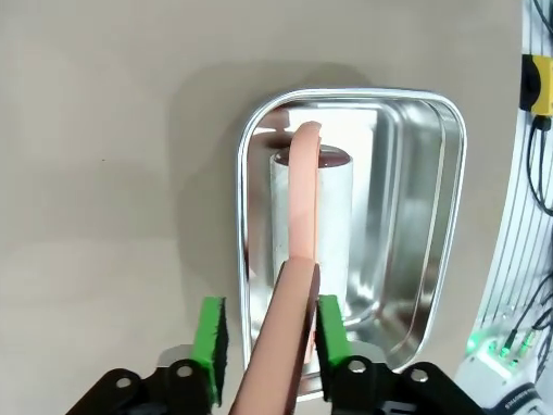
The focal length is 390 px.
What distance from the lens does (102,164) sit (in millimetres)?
200

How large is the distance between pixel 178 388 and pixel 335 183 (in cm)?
13.3

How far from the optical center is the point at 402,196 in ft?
0.832

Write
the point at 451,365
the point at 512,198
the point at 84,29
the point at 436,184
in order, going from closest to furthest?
the point at 84,29 → the point at 436,184 → the point at 451,365 → the point at 512,198

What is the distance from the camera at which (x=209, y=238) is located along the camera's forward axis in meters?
0.234

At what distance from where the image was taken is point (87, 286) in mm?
220

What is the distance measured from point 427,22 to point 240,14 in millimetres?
125

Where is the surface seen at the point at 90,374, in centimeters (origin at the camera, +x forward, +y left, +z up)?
(24.1, 13.1, -11.8)

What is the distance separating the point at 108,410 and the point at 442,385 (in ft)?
0.292

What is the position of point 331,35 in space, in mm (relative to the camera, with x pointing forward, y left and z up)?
(214, -33, 100)

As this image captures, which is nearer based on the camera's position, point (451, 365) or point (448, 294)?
point (448, 294)

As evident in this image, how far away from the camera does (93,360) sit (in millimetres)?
238

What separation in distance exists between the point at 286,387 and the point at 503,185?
0.277 metres

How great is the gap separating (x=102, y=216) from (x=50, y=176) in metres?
0.038

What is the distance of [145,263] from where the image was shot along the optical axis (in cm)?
22.7

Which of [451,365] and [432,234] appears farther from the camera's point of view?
[451,365]

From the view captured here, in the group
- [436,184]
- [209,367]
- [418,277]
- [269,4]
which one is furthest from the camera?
[418,277]

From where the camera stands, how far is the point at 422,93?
18.0 cm

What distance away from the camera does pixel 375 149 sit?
0.810ft

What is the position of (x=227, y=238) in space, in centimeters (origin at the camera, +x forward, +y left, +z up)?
(23.7, 3.0, -1.9)

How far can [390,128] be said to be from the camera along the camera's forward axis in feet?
0.792

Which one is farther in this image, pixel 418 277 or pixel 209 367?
pixel 418 277

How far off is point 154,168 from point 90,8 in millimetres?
95
